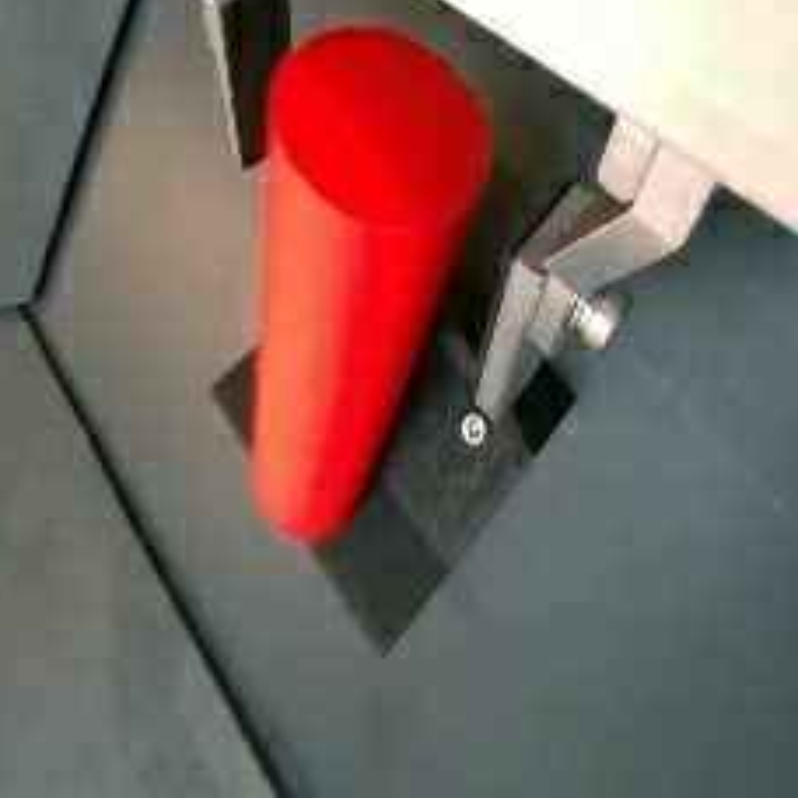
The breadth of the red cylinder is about 4.4 cm.
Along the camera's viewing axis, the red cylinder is 11.6 cm out.
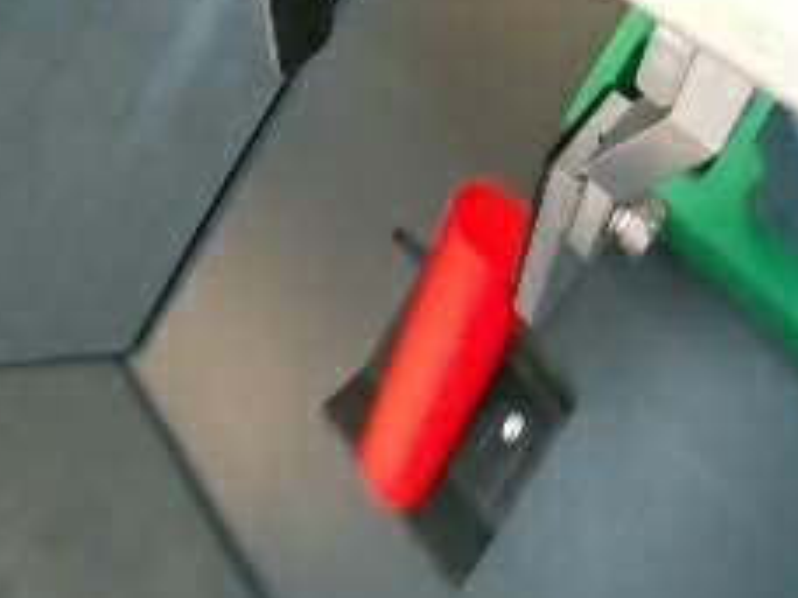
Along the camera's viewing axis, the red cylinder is 25.3 cm out.
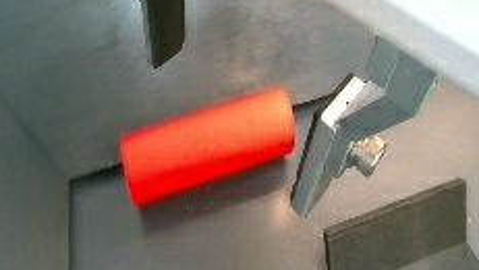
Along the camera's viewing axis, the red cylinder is 27.8 cm out.
